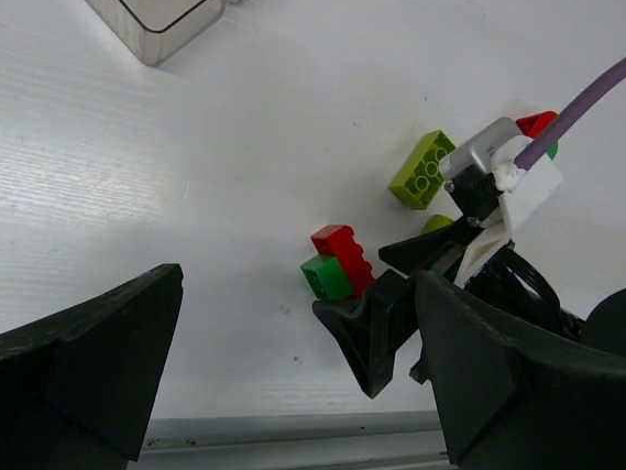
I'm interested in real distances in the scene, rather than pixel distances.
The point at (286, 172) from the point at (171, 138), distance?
The distance separating the point at (286, 172) and the point at (171, 138) is roughly 88 millimeters.

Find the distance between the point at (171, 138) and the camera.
The camera is separated from the point at (171, 138) by 300 millimeters.

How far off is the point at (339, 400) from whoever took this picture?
The distance from the camera to the point at (339, 400) is 356 millimeters.

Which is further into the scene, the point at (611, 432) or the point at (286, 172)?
Of the two, the point at (611, 432) and the point at (286, 172), the farther is the point at (286, 172).

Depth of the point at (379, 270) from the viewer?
The range from the camera to the point at (379, 270) is 368 millimeters.

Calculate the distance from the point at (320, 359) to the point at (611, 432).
The distance of the point at (320, 359) from the point at (611, 432) is about 305 millimeters.

